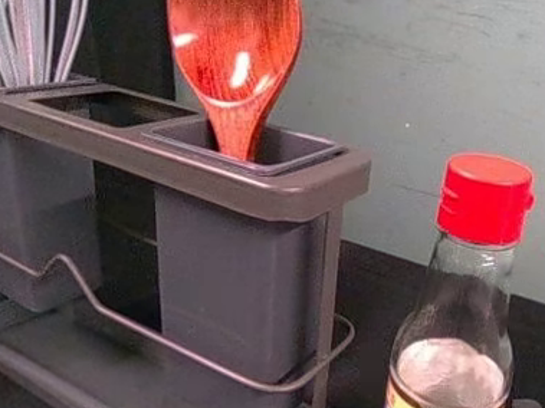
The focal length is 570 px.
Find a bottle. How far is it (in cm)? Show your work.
Position in the image: (450, 372)
Edges: (396, 337), (511, 354)
Span in the image = sqrt((511 - 396)^2 + (354 - 337)^2) = 116 px
Real span ≈ 4.3 cm
Distance from the camera = focal length * real span / span in the image = 570 * 4.3 / 116 = 21.1 cm
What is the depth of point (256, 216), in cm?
18.5
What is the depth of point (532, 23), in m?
0.67
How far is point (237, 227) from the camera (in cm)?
20.4
